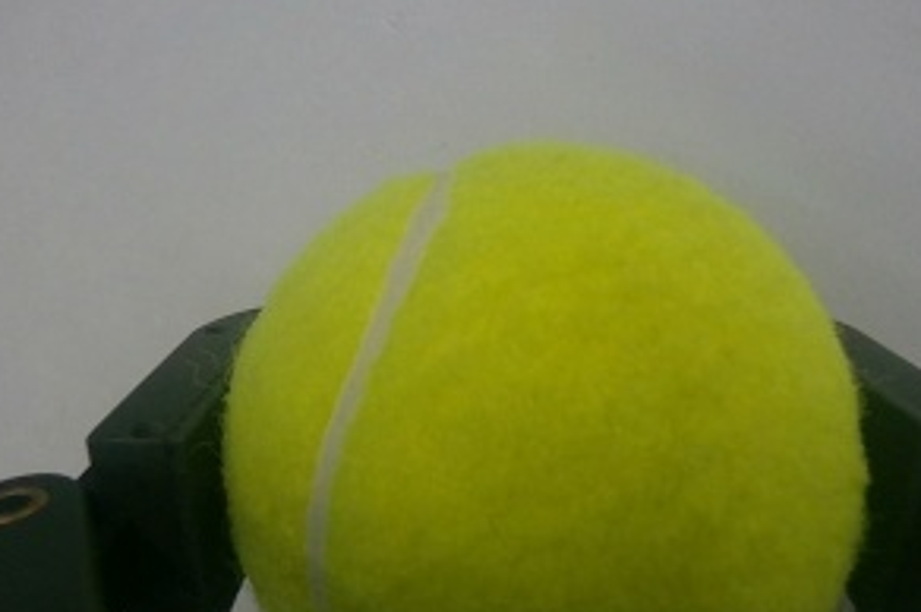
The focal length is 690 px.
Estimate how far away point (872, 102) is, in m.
0.113
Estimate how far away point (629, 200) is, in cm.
6.7
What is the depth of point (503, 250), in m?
0.064
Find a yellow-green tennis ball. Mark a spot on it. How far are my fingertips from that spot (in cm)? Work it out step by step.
Where the fingertips would meet: at (522, 421), depth: about 11.2 cm
Yellow-green tennis ball: at (547, 459), depth: about 5.9 cm
Forward = object depth - fingertip depth = 5.9 - 11.2 = -5.3 cm
Right of the fingertips: about -0.2 cm
Down from the fingertips: about -0.1 cm
Straight-line distance = sqrt(forward^2 + right^2 + down^2) = sqrt((-5.3)^2 + (-0.2)^2 + (-0.1)^2) = 5.3 cm
